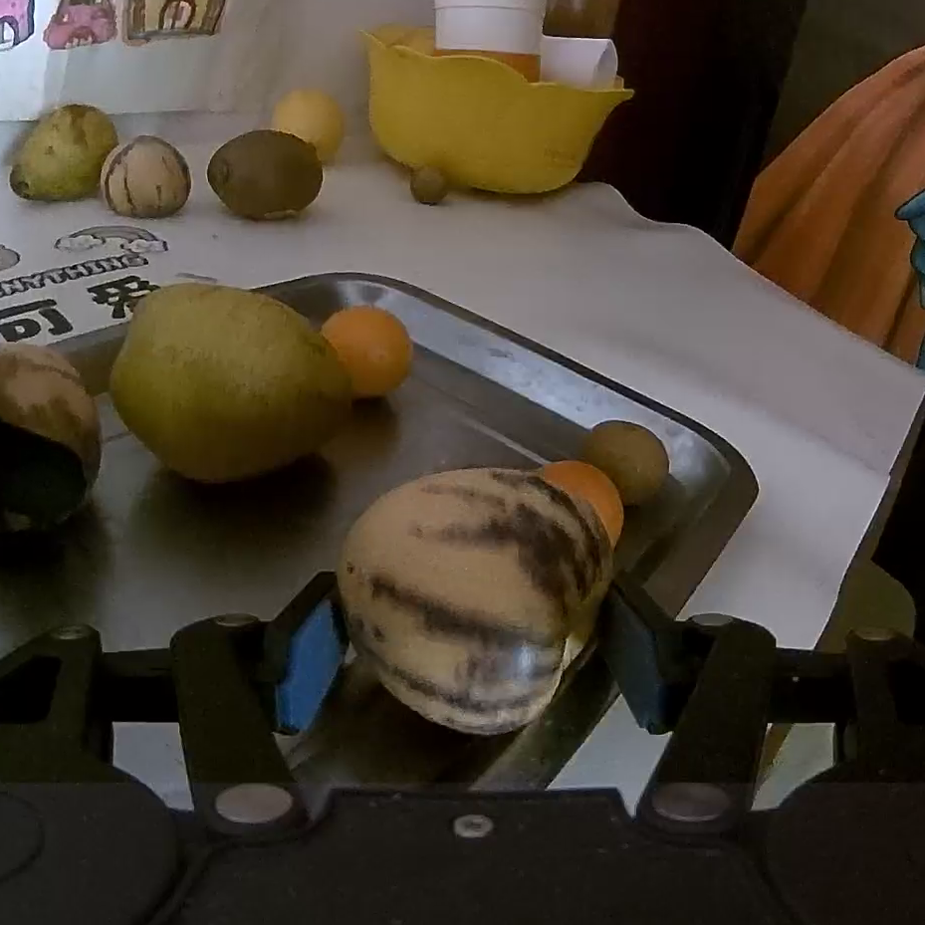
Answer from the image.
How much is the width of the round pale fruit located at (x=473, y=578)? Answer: around 4.3 cm
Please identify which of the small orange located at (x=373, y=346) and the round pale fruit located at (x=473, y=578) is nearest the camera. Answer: the round pale fruit
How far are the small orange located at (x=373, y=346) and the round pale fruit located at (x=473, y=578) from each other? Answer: around 14.8 cm
